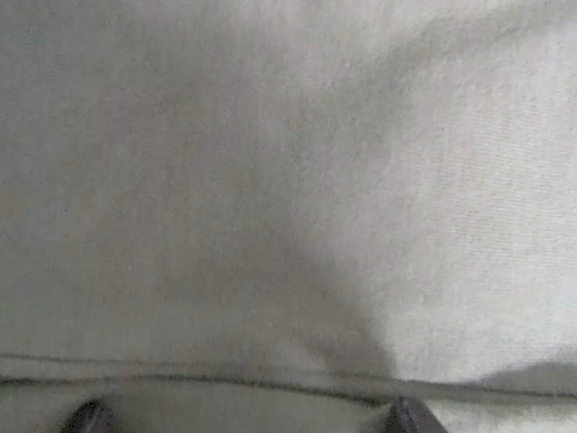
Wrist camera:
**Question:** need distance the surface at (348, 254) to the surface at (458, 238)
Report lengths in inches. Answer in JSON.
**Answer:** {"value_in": 0.9}

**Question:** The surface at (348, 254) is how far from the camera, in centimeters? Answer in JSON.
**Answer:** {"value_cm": 10.9}

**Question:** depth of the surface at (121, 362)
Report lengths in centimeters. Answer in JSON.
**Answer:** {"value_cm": 9.8}

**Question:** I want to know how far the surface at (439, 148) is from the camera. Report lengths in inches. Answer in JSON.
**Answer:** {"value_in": 4.3}

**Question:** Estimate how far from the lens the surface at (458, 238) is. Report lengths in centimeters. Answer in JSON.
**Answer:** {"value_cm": 11.3}

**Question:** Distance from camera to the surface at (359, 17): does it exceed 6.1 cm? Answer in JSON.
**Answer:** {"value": true}

